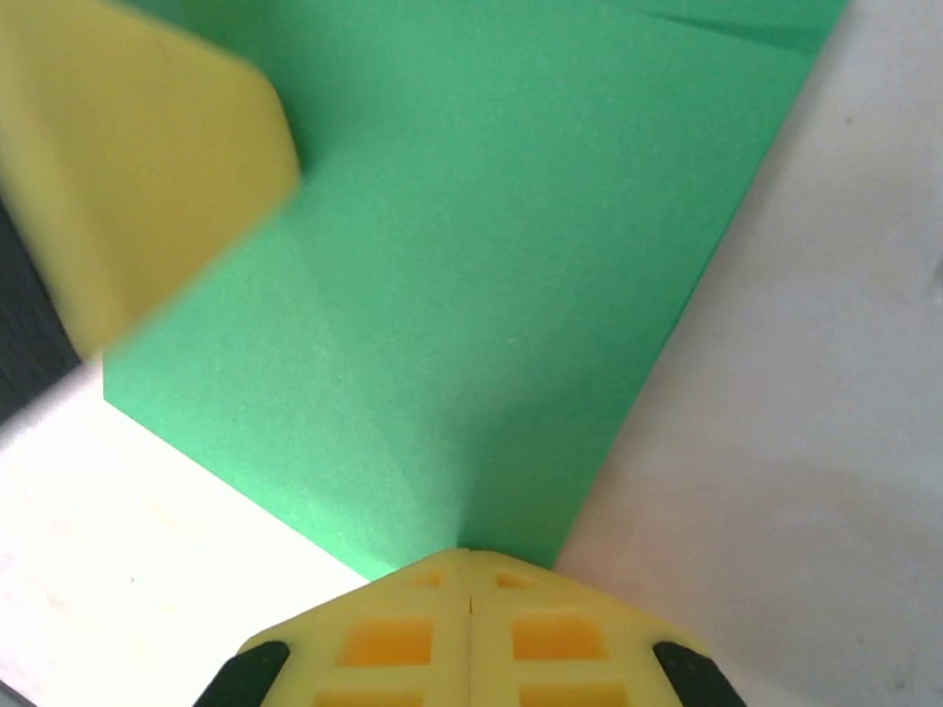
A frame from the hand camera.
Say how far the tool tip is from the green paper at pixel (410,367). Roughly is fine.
4 cm
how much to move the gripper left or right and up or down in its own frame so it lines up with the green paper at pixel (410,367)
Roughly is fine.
left by 1 cm / up by 4 cm
